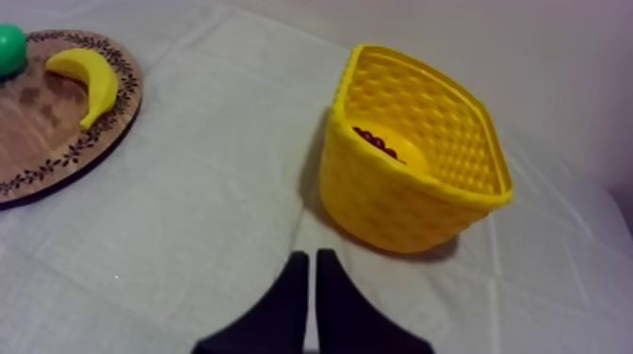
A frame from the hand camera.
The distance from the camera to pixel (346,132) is 10.3 inches.
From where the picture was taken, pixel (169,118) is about 14.1 inches away.
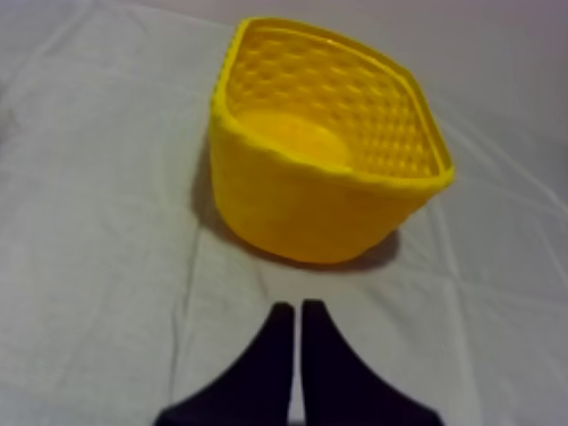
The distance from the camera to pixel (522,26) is 22.1 inches.
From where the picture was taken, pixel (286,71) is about 16.6 inches away.
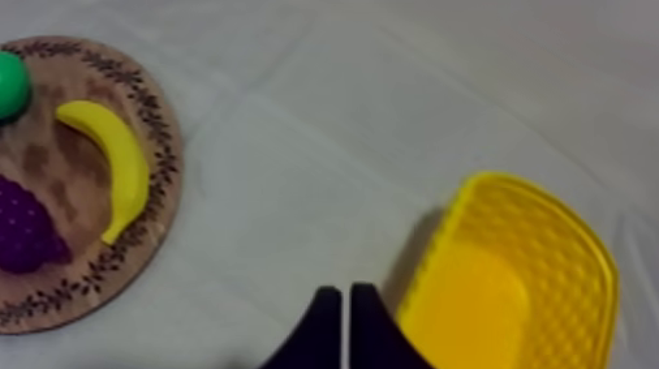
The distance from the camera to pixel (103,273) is 14.4 inches.
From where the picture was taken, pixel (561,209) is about 16.2 inches away.
